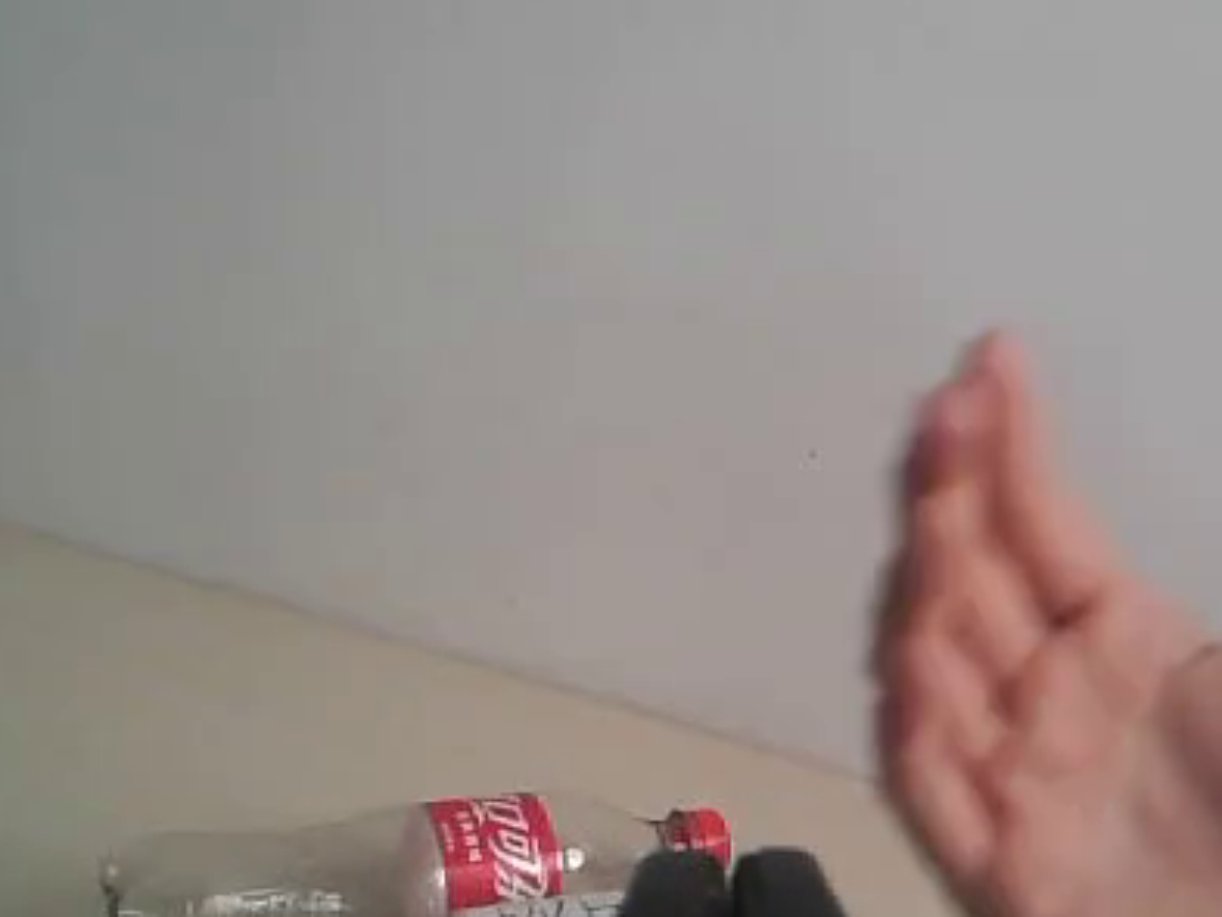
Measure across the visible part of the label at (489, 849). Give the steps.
Real span ≈ 4.5 cm
Edge pixels: (441, 857), (558, 838)
Span in the image = √((558 - 441)² + (857 - 838)²) = 119 px
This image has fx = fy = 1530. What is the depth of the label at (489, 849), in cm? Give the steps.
Depth = focal length · real span / span in the image = 1530 · 4.5 / 119 = 57.9 cm
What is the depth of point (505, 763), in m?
0.740
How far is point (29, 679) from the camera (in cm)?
75.7
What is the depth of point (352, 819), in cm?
65.7
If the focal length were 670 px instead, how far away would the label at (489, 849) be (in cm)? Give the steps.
Depth = focal length · real span / span in the image = 670 · 4.5 / 119 = 25.3 cm
